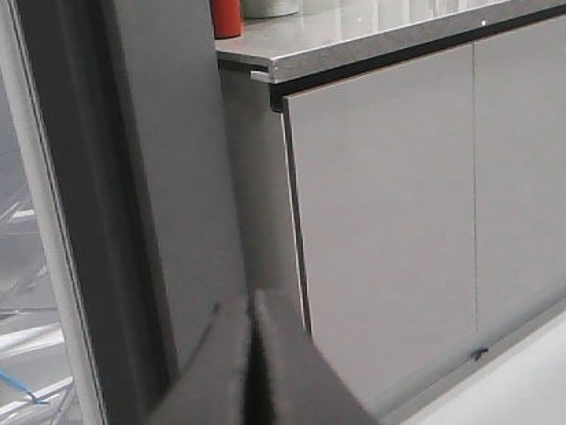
point column 307, row 362 distance from viewpoint: 0.1 m
point column 229, row 317 depth estimate: 0.1 m
nearer to lens (point column 329, row 421 / point column 480, row 288): point column 329, row 421
Distance (point column 329, row 421, point column 394, row 103): 1.3 m
farther target (point column 505, row 104, point column 302, row 198): point column 505, row 104
measured depth of point column 394, row 103: 1.3 m
Euclidean point column 302, row 198–point column 480, row 288: 0.7 m
